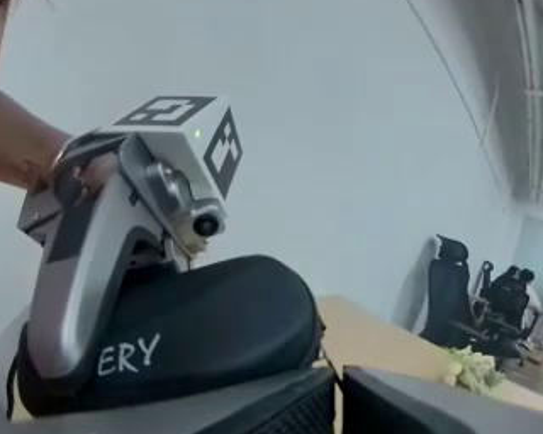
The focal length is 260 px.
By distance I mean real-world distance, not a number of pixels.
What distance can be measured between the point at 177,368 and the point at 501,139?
333.5 cm

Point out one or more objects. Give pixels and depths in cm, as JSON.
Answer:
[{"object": "case", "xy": [179, 326], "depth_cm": 8.7}, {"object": "worktop", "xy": [374, 339], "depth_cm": 65.1}]

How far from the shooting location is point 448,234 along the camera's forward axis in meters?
1.657

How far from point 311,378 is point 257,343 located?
0.029 meters

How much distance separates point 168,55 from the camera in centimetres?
55.2

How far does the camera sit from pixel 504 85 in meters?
1.847

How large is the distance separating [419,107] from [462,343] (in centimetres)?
127.7

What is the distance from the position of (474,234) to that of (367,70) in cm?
223.6

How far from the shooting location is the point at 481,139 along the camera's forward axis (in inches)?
66.24

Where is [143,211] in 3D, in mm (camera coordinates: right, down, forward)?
(-74, -4, 149)

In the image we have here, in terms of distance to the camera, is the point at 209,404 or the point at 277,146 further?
the point at 277,146

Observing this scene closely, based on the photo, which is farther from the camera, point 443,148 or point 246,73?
point 443,148

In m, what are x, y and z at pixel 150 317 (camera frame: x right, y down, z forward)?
(-0.046, 0.036, 0.092)

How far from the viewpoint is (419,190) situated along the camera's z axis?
4.139ft

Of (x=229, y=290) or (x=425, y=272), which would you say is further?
(x=425, y=272)

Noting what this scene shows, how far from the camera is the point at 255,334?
84 mm

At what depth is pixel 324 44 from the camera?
75.3 centimetres

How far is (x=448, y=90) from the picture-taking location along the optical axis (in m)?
1.229
